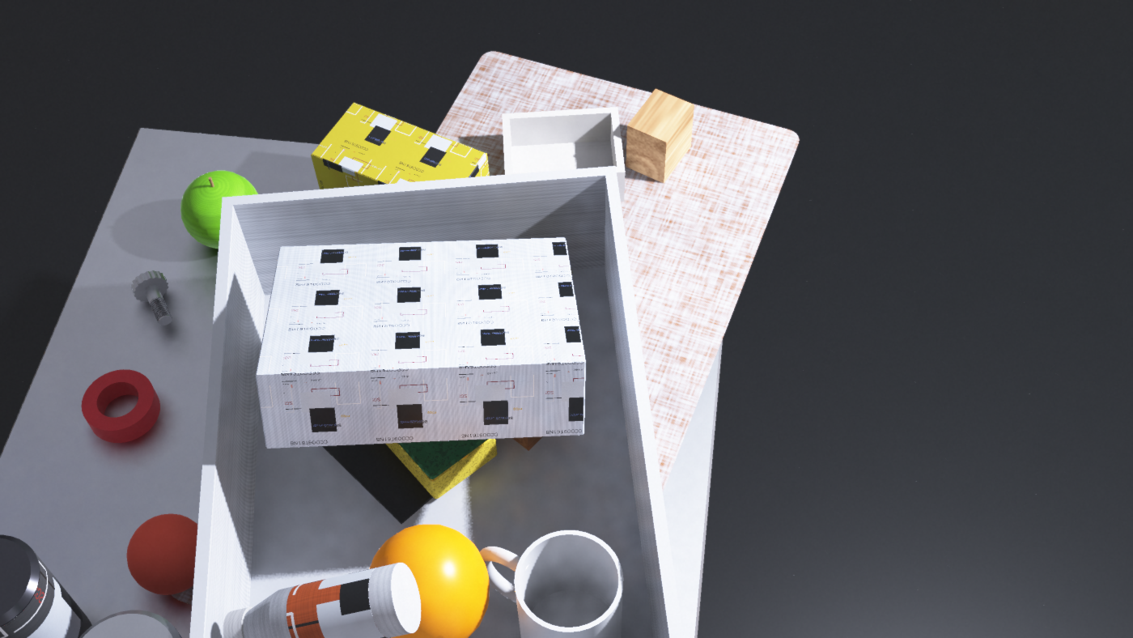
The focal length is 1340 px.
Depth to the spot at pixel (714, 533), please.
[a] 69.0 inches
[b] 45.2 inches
[a] 69.0 inches

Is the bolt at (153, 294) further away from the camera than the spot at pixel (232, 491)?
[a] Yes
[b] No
[a] Yes

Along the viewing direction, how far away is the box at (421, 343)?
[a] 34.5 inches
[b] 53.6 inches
[a] 34.5 inches

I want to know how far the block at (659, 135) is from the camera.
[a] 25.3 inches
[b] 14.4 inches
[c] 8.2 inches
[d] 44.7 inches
[d] 44.7 inches

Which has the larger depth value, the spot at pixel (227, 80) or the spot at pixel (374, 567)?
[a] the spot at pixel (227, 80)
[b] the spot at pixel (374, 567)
[a] the spot at pixel (227, 80)

